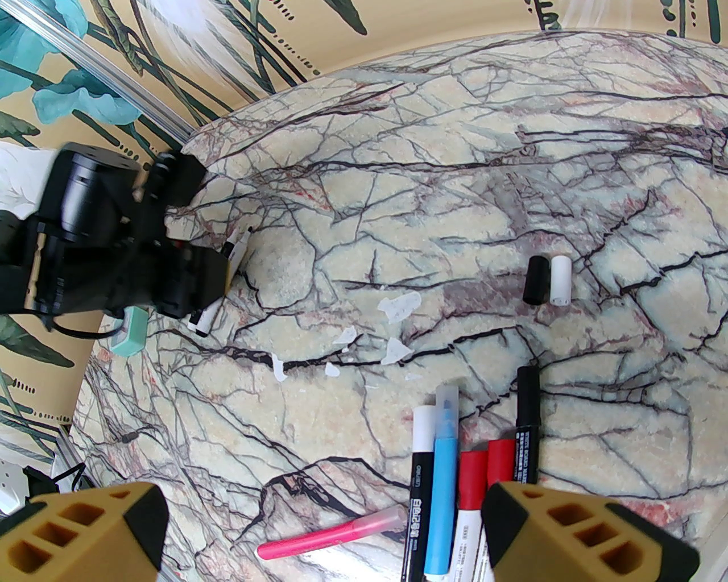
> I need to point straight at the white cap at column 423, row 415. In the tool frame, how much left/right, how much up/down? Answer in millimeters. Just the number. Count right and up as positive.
(+59, -91)
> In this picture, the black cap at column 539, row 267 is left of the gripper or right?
right
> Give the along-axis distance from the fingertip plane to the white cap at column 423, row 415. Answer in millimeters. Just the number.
115
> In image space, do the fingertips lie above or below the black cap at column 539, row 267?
below
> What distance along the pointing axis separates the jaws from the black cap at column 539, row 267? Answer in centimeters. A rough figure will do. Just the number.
15
